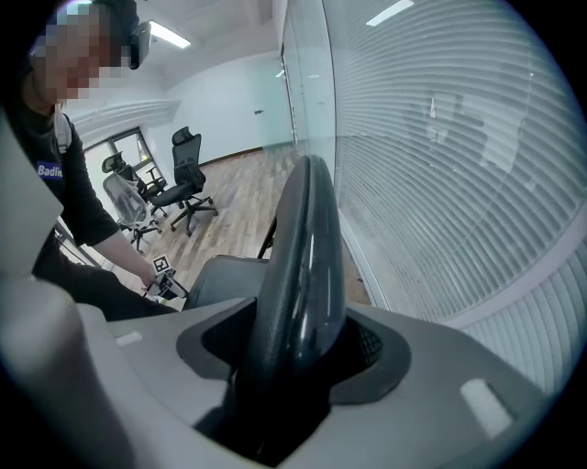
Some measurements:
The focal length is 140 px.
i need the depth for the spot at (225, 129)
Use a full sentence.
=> From the lens, the spot at (225, 129) is about 3.38 m away.
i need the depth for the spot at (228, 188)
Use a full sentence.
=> From the lens, the spot at (228, 188) is about 2.21 m away.
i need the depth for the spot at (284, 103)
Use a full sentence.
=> From the lens, the spot at (284, 103) is about 2.97 m away.
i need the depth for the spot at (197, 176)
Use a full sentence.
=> From the lens, the spot at (197, 176) is about 1.43 m away.
